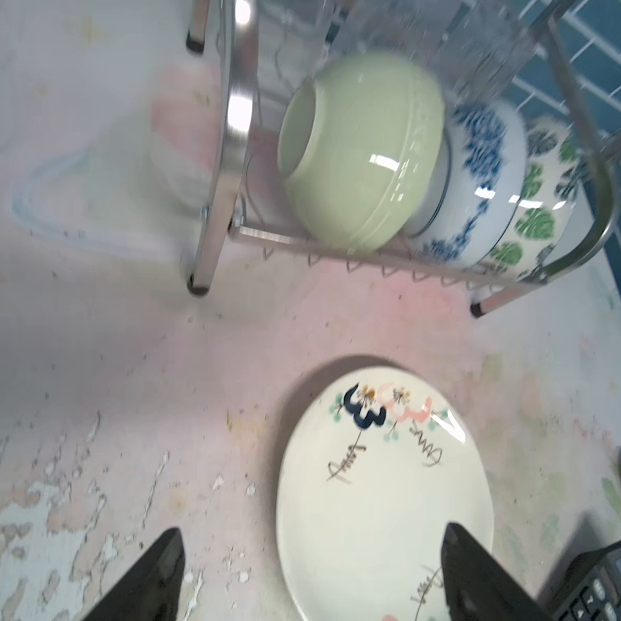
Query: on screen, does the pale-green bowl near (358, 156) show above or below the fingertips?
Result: Above
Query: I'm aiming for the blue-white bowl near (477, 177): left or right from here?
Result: Right
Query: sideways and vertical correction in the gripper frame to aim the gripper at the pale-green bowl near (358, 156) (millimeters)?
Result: 29 mm right; 86 mm up
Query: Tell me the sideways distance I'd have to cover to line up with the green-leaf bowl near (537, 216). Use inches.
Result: 7 in right
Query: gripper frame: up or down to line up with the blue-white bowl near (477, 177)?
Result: Up
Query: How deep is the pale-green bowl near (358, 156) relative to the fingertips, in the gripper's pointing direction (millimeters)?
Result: 150 mm
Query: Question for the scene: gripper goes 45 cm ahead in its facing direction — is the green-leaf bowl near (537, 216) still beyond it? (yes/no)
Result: No
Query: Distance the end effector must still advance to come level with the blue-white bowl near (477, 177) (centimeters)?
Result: 19 cm
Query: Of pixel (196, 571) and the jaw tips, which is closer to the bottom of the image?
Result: Pixel (196, 571)
